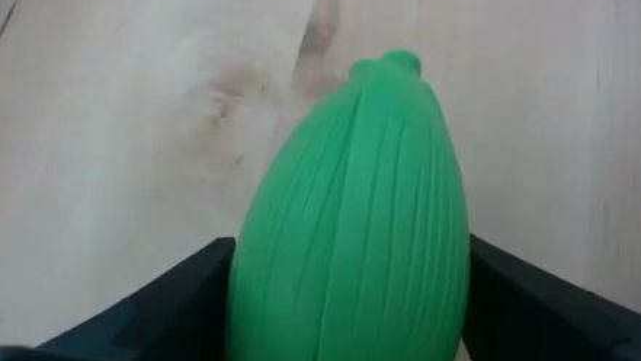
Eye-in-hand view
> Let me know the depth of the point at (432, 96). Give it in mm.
95 millimetres
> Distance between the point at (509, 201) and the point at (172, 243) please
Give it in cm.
9.0 centimetres
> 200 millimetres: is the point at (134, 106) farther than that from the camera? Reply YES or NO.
NO
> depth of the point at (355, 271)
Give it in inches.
3.0 inches
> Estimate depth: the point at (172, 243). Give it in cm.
11.7 centimetres
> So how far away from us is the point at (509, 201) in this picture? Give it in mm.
130 millimetres
